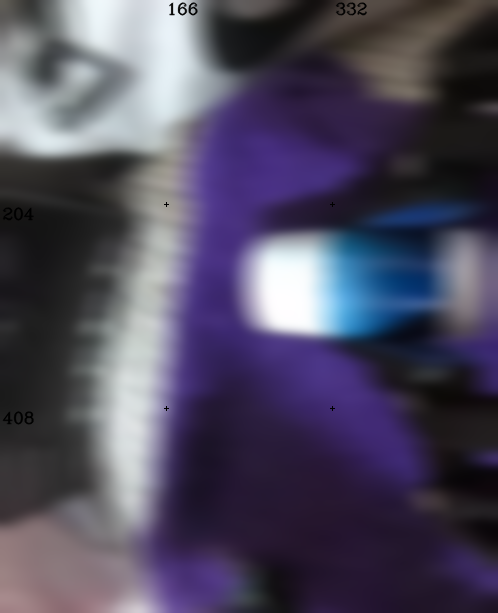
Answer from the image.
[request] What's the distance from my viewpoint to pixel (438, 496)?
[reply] about 6.1 centimetres
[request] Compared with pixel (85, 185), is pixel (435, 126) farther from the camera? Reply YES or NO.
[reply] NO
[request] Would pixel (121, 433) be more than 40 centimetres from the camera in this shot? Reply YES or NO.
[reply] NO
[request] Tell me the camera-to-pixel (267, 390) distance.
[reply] about 14.3 centimetres
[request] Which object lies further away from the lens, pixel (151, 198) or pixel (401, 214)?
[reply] pixel (151, 198)
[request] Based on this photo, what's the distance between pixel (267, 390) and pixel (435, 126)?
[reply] about 12.0 centimetres
